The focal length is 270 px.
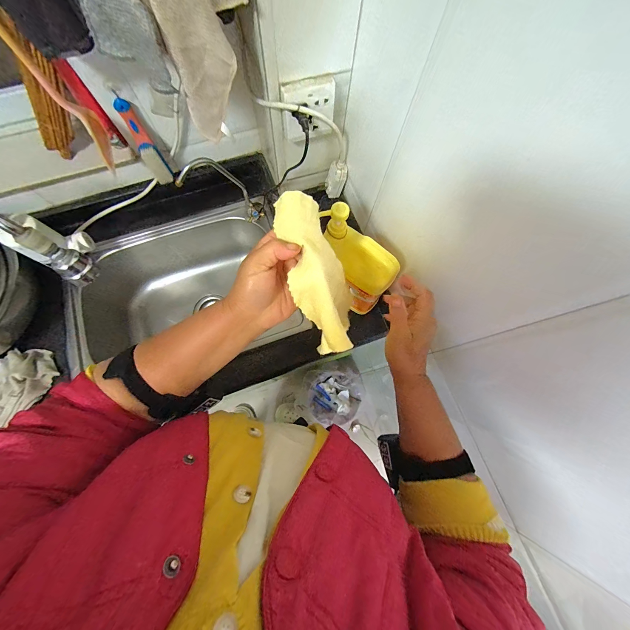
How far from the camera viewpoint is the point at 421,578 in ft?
0.678

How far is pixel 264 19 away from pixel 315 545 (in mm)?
572

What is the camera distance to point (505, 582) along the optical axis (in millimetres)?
247

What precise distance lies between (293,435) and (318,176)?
55.5 centimetres

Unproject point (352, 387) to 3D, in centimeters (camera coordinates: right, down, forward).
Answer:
(15.2, 29.5, 109.9)

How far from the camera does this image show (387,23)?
381 mm

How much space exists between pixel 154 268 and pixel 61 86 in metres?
0.395

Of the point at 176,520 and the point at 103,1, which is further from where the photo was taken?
the point at 103,1

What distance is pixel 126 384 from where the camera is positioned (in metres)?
0.283

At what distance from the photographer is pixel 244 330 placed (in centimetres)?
30.9

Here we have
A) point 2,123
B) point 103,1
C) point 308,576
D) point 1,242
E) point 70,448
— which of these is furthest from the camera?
point 2,123

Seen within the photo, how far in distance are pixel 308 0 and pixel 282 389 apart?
4.012ft

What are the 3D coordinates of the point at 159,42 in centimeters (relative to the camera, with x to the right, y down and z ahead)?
(-18.1, -31.7, 31.2)

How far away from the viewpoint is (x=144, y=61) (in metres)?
0.330

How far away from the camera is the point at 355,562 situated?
189mm

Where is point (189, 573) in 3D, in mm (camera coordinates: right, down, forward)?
(-80, 166, 172)

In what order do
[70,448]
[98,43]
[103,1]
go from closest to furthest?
1. [70,448]
2. [103,1]
3. [98,43]

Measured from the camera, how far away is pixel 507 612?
0.727 ft

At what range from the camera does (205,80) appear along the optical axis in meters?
0.368

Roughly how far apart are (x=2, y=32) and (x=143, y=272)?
48.1cm

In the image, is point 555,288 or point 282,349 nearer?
point 555,288

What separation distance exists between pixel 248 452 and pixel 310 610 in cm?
13.1

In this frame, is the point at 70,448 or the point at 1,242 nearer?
the point at 70,448
